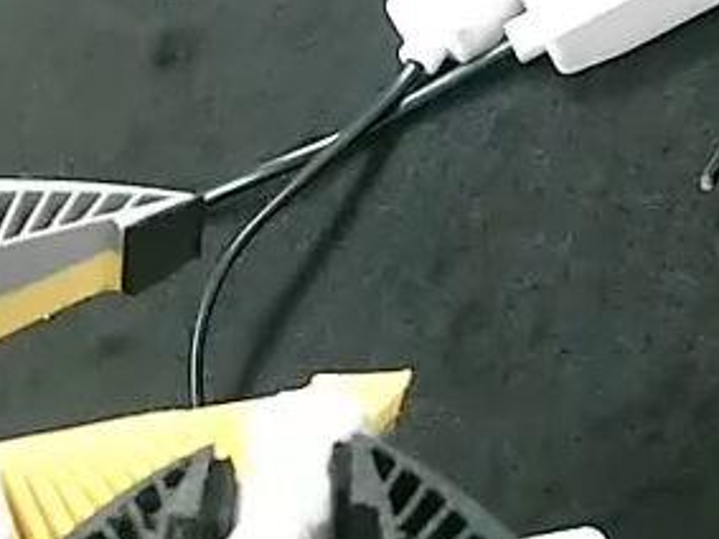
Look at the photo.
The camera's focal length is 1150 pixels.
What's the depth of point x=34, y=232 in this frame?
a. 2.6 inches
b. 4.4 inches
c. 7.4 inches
c
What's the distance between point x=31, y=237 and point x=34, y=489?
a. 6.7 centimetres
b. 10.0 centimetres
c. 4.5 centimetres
a
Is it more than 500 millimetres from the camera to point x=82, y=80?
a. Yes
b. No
b
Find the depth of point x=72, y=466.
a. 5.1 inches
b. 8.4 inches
a
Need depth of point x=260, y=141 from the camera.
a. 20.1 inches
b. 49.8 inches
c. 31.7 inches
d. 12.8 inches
d
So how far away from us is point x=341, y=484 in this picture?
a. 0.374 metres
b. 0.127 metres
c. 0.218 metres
b
